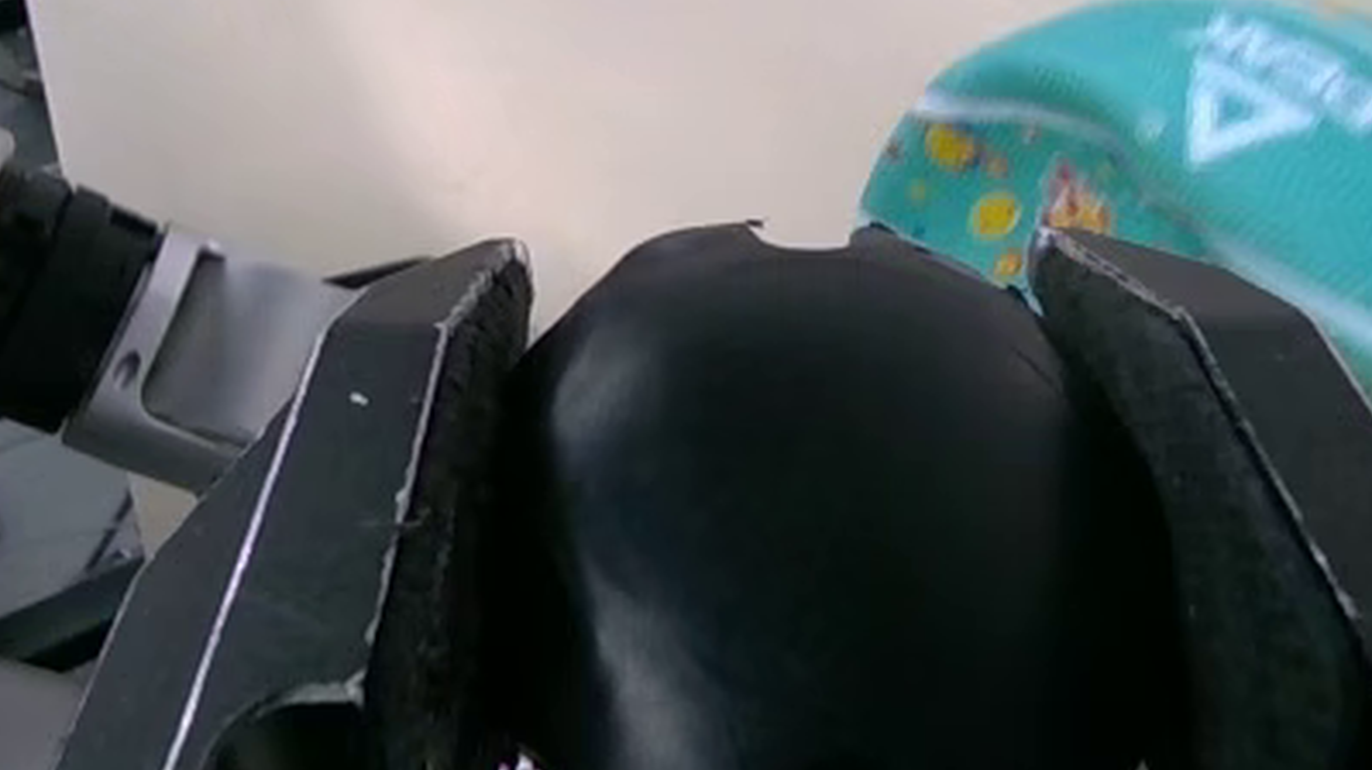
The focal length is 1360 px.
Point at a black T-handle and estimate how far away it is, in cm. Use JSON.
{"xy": [806, 586], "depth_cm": 6.8}
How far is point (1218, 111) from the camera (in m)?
0.297
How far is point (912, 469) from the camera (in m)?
0.072
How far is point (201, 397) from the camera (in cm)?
32.4
